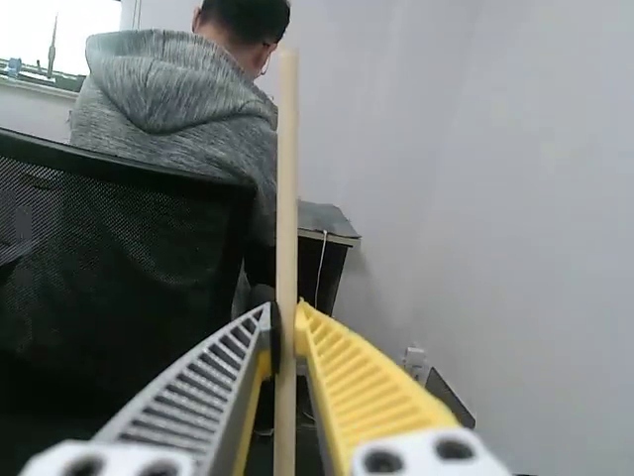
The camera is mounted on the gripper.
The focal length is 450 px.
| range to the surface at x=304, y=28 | 1.673 metres |
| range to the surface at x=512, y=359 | 1.079 metres |
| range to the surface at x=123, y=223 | 0.659 metres |
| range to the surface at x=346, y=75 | 1.679 metres |
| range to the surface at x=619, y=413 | 0.805 metres |
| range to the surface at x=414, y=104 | 1.606 metres |
